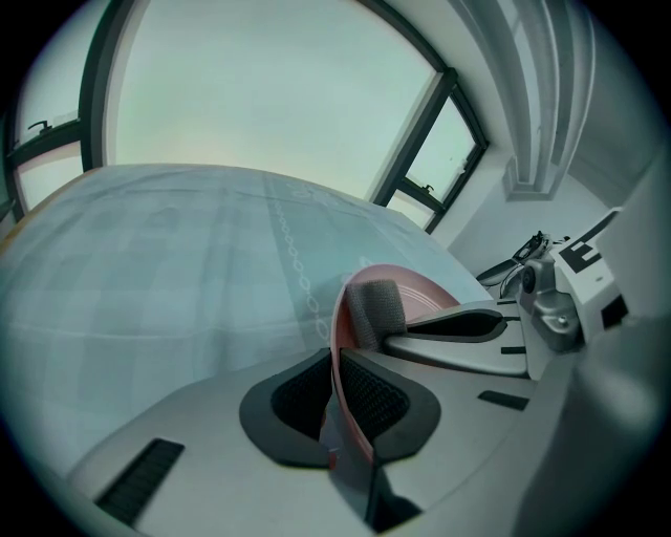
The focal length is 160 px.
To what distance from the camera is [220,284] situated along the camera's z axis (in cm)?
12.7

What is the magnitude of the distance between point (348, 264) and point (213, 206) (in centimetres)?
23.8

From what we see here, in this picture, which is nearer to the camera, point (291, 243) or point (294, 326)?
point (294, 326)

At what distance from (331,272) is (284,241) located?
0.259ft

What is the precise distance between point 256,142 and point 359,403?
940mm

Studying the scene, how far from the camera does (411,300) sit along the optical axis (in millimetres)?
227

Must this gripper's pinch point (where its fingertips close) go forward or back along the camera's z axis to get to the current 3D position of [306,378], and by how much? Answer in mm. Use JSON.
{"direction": "back", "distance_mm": 38}

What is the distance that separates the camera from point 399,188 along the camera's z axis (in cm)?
105.8

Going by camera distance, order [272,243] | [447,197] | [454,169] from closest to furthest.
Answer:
1. [272,243]
2. [454,169]
3. [447,197]

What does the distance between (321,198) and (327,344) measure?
407 mm

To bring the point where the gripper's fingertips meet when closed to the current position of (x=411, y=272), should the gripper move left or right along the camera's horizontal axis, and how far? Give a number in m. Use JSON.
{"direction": "right", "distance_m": 0.109}

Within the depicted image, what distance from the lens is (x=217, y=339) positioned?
0.094 m

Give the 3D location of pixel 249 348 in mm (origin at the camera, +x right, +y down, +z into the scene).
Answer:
(-62, 58, 101)

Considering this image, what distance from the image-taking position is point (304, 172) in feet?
2.627

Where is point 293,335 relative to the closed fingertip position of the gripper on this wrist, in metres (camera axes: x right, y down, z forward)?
(-0.042, 0.002, 0.014)

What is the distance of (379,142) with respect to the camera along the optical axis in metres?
0.807

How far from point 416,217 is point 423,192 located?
0.295 metres

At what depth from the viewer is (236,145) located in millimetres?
562

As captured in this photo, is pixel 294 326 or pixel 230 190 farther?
pixel 230 190

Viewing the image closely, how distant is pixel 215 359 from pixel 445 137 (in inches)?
63.98

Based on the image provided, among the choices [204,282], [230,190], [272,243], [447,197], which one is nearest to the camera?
[204,282]

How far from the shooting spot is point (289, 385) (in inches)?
2.37

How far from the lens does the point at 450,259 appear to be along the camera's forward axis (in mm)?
540

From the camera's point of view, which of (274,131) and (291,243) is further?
(274,131)

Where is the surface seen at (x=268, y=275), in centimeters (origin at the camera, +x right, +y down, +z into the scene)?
(-6.9, 0.7, 16.0)

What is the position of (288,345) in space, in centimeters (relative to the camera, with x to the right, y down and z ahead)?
(-3.6, 6.1, 11.5)

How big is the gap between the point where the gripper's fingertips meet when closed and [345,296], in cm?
4.4
